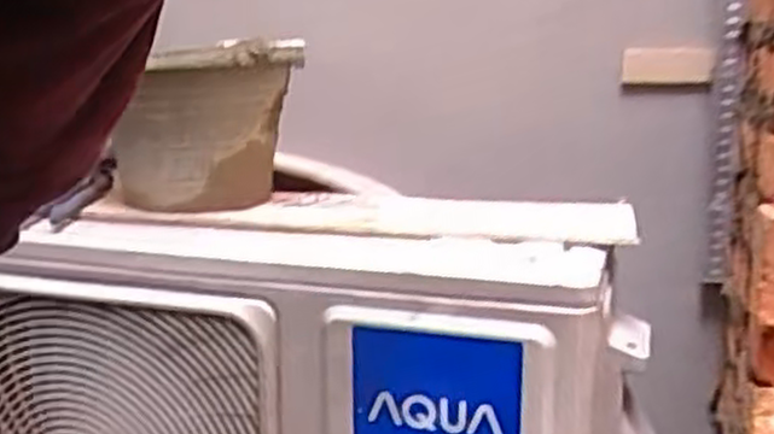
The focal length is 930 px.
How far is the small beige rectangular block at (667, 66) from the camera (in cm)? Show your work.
Edge pixels: (621, 66), (713, 66)
True span ≈ 10.8 cm
Apparent span = 713 − 621 = 92 px
Distance from the camera = focal length × true span ÷ apparent span = 930 × 10.8 ÷ 92 = 109.2 cm
